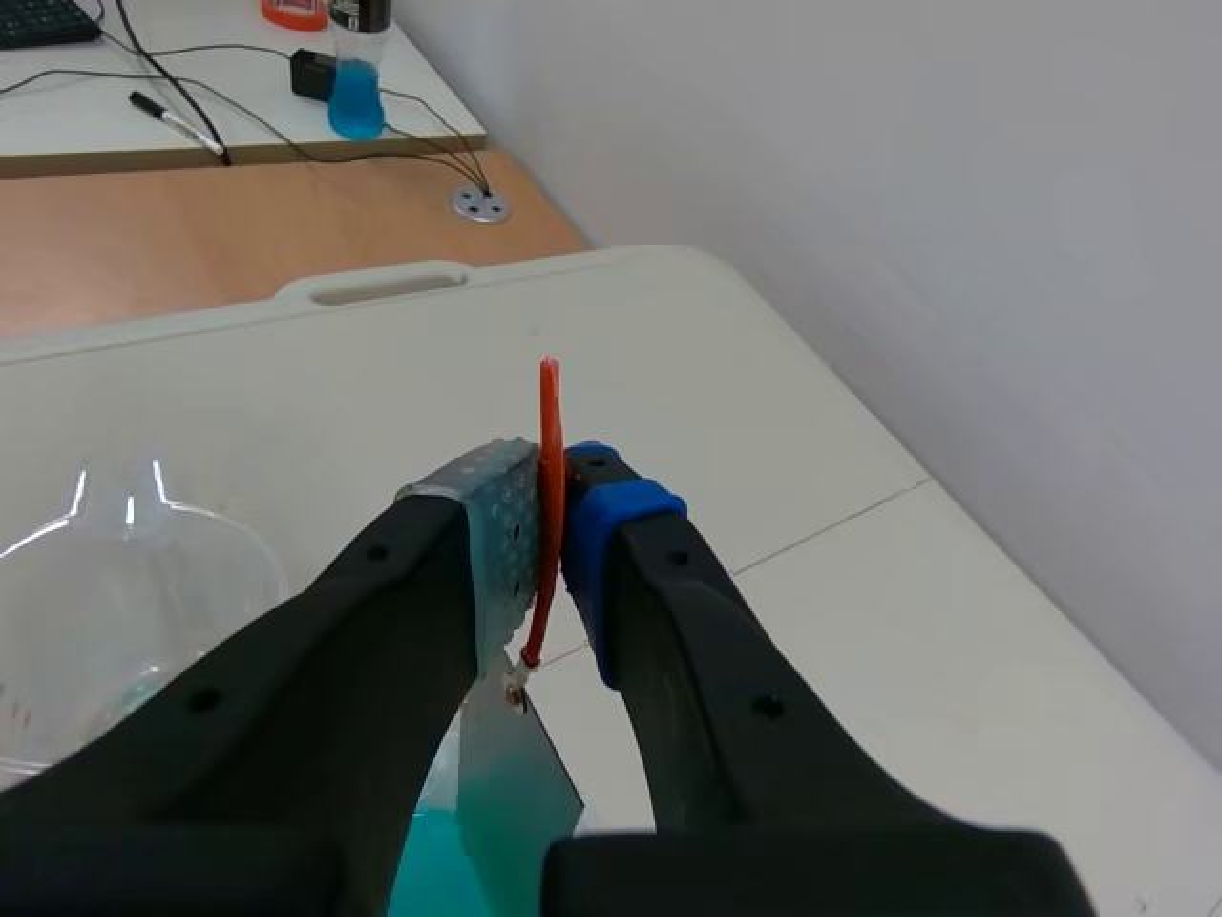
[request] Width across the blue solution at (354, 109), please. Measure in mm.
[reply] about 61 millimeters
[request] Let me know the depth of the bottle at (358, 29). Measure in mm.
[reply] about 849 millimeters
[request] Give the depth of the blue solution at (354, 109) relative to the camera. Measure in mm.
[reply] about 932 millimeters
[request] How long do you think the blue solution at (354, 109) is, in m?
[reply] about 0.090 meters
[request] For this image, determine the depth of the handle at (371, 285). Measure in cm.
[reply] about 48.4 centimeters
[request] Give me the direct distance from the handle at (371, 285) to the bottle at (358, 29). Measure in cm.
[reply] about 54.4 centimeters
